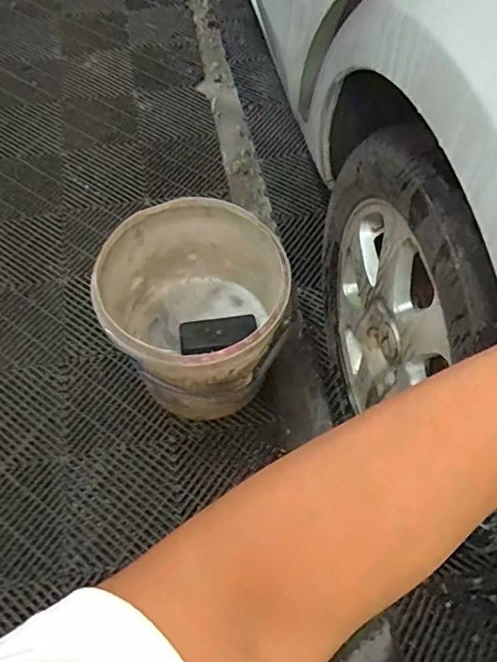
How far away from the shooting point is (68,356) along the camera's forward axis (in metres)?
1.041

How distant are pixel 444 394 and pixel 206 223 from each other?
66.6 cm

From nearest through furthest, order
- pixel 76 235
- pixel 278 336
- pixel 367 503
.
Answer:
pixel 367 503
pixel 278 336
pixel 76 235

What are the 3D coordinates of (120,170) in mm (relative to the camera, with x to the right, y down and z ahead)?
(-311, -392, 1274)

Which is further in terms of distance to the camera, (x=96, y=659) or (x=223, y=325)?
(x=223, y=325)

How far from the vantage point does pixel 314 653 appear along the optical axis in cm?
23.4

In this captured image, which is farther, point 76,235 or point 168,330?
point 76,235

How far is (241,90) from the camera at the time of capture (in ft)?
4.723

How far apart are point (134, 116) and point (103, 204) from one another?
28.7 centimetres

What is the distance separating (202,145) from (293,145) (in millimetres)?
236

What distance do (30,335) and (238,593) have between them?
3.119 feet

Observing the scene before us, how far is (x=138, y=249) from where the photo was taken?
0.883 meters

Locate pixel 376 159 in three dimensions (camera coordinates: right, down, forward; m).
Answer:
(0.163, -0.219, 0.666)

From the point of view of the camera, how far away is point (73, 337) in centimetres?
105.0

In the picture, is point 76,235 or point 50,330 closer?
point 50,330

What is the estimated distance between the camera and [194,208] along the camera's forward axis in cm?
83.1

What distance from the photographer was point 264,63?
1413 millimetres

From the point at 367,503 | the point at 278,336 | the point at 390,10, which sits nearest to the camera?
the point at 367,503

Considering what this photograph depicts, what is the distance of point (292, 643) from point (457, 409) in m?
0.130

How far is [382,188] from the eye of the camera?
0.650 m

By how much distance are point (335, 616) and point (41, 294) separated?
1039mm

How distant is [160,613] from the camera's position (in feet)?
0.727

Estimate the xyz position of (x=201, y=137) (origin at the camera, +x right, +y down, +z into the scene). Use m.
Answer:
(-0.123, -0.506, 1.367)
